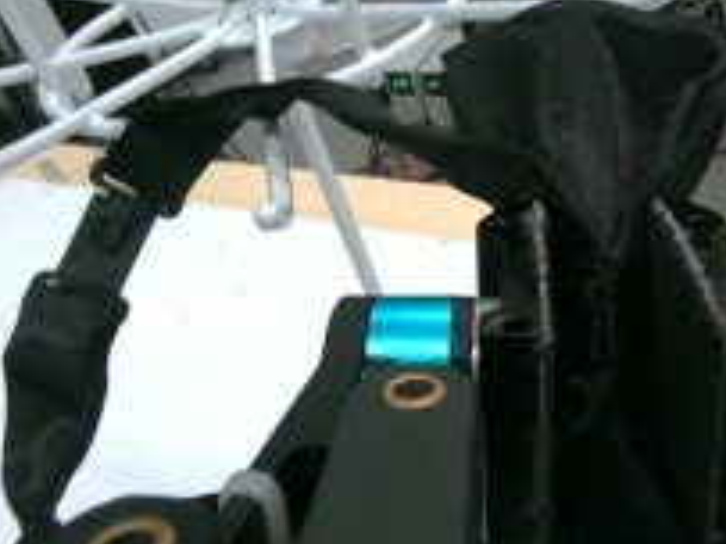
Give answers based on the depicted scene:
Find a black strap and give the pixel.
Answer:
(59, 348)

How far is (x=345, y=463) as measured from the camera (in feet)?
0.205

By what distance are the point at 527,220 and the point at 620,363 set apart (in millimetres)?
21

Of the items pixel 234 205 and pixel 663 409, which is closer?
pixel 663 409

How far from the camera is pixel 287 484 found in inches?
2.92

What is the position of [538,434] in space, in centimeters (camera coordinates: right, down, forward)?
(1.8, 1.6, 7.7)

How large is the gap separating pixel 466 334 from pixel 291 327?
33.6 centimetres

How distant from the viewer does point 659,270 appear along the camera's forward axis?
0.089 meters

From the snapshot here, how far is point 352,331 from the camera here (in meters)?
0.088

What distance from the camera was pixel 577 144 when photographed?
0.334 ft

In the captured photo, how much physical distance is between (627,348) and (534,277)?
0.058ft

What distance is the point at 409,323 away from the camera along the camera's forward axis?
0.289 feet

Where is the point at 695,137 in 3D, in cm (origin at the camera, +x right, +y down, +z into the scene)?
(4.5, -1.8, 9.9)

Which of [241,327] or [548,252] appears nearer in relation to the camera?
[548,252]

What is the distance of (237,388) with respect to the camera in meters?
0.393

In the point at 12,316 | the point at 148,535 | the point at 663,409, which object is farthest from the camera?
the point at 12,316

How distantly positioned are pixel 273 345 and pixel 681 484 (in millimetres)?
337

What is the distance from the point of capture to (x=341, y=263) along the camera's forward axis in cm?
44.6
